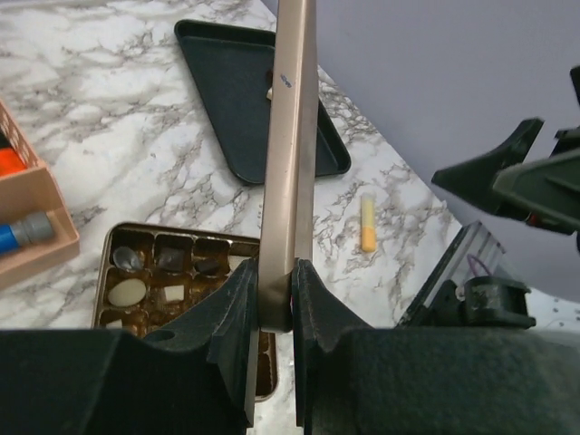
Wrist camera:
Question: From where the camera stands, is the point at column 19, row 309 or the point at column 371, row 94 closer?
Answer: the point at column 19, row 309

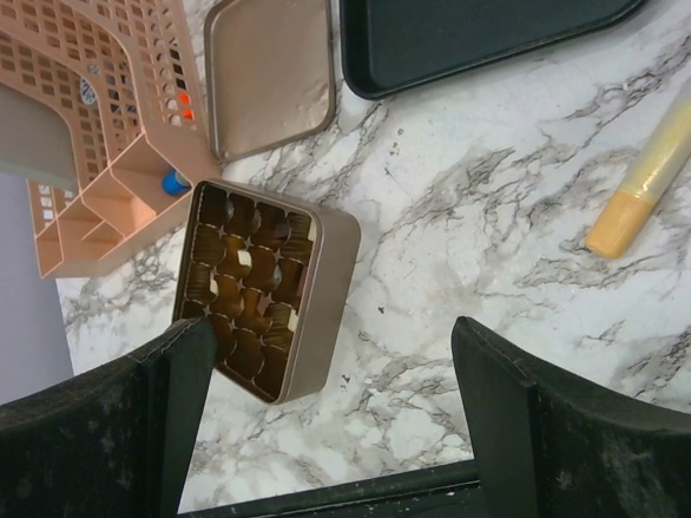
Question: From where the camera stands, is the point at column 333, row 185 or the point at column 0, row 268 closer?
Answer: the point at column 333, row 185

